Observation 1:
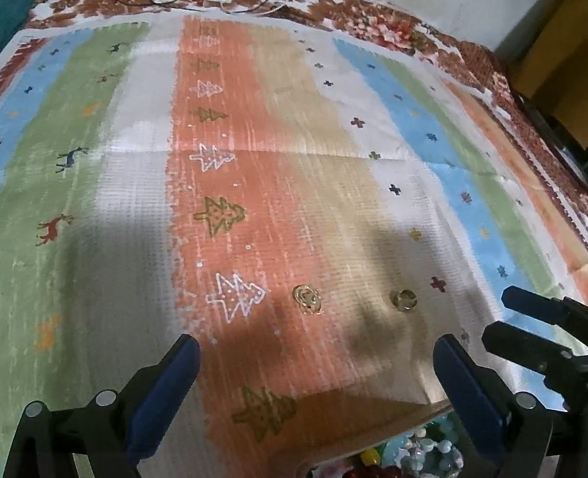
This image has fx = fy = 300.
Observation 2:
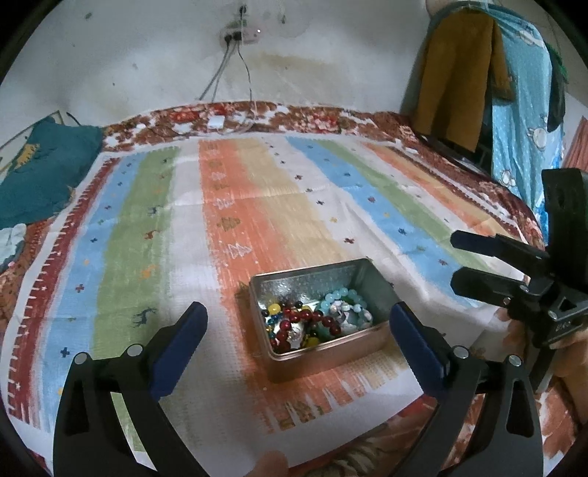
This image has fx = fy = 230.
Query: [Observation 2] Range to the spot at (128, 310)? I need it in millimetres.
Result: 214 millimetres
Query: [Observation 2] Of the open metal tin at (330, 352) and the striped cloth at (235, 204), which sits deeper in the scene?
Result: the striped cloth
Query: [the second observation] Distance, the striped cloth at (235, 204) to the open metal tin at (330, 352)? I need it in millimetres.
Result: 329 millimetres
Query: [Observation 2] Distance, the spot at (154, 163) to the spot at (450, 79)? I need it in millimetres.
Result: 1517 millimetres
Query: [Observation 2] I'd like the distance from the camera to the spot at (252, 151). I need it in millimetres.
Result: 635 millimetres
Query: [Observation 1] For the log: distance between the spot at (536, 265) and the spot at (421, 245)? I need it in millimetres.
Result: 258 millimetres
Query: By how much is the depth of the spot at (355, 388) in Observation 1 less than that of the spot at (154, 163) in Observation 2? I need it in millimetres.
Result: 340 millimetres
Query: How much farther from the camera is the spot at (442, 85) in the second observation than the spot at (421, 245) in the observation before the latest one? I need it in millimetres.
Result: 591 millimetres
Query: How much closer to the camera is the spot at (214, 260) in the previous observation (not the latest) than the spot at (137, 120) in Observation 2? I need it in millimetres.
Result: 516 millimetres
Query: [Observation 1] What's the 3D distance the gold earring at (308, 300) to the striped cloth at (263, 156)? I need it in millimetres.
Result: 148 millimetres
